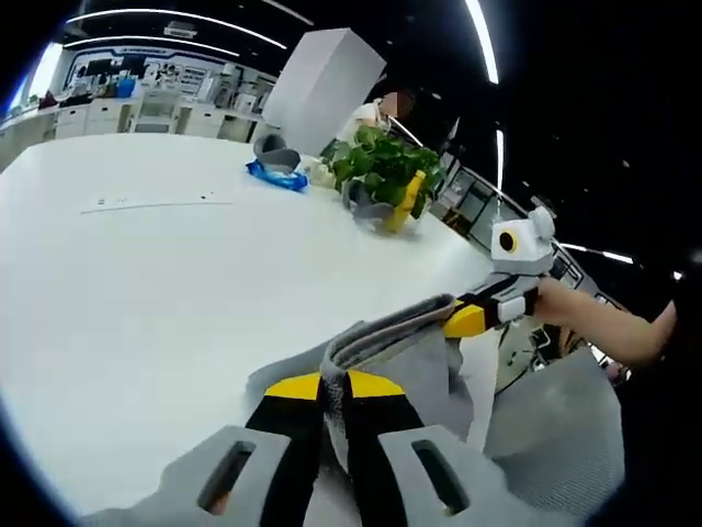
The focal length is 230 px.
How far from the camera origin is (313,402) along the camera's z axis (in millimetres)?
78

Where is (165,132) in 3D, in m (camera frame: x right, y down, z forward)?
(-1.770, -1.341, 1.505)

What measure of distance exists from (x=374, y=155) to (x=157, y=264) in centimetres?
61.9

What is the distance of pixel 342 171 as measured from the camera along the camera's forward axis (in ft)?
2.187

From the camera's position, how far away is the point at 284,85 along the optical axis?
267.2 cm

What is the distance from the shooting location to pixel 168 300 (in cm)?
17.9

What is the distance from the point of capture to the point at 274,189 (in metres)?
0.545

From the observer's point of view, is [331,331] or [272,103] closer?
[331,331]

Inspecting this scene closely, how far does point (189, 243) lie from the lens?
0.836 ft

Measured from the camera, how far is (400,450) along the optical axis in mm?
47

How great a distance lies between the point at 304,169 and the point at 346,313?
0.557 metres

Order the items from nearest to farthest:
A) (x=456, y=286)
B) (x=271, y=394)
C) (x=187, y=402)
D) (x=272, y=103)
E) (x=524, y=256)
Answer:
(x=271, y=394) < (x=187, y=402) < (x=524, y=256) < (x=456, y=286) < (x=272, y=103)

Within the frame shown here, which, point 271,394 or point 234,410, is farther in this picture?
point 234,410

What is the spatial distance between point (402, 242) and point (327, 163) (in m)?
0.347

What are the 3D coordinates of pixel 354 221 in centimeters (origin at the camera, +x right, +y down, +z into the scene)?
(3.4, -12.3, 62.1)

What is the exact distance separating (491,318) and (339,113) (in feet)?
11.847

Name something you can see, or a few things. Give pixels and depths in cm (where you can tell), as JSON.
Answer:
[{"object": "grey towel", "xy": [406, 340]}, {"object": "crumpled blue bag", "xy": [276, 176], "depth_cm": 56.5}, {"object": "leafy green plant", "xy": [384, 165], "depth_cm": 62.3}]

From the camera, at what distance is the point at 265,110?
115.15 inches
